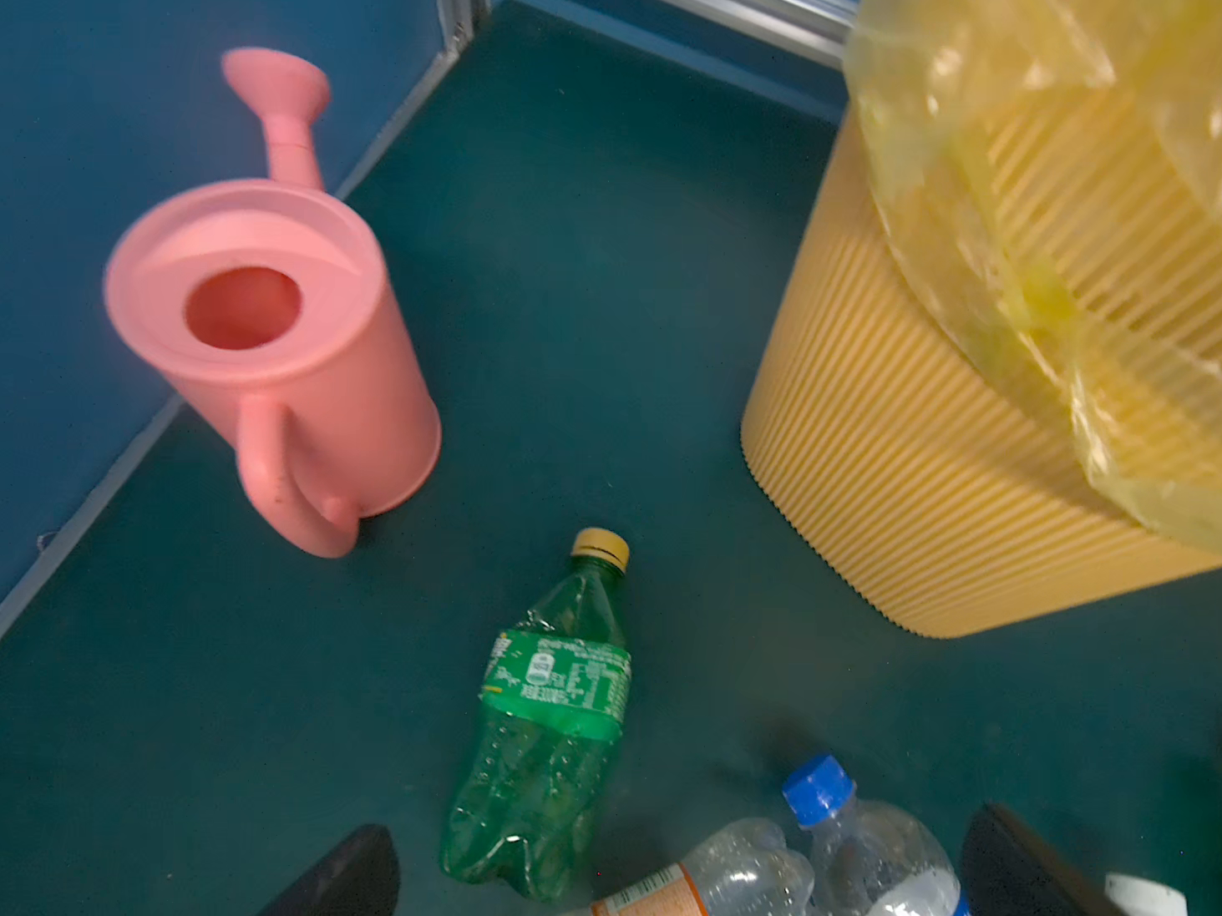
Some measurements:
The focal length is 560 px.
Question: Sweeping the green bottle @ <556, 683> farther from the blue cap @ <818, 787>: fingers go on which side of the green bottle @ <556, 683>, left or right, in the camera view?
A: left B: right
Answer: B

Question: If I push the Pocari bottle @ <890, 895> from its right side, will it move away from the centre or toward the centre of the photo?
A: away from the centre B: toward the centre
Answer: B

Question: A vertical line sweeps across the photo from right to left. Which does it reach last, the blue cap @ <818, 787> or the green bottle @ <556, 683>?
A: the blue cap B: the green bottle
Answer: B

